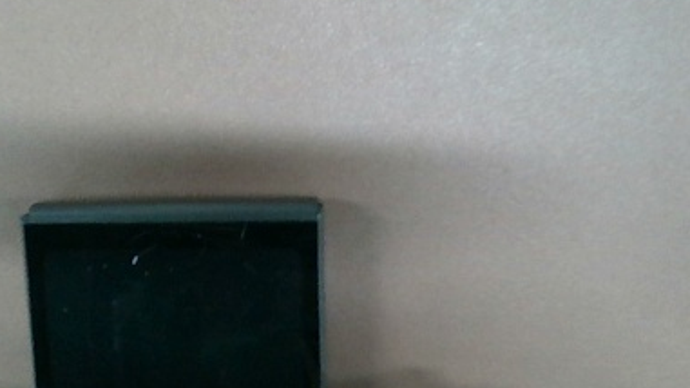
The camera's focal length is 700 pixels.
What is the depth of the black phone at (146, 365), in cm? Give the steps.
Physical size: about 6.7 cm
Endpoints: (34, 367), (320, 364)
Apparent size = sqrt((320 - 34)^2 + (367 - 364)^2) = 286 px
Depth = focal length * physical size / apparent size = 700 * 6.7 / 286 = 16.4 cm
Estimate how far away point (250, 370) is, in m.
0.164
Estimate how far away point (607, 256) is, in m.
0.182
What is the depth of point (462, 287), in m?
0.183
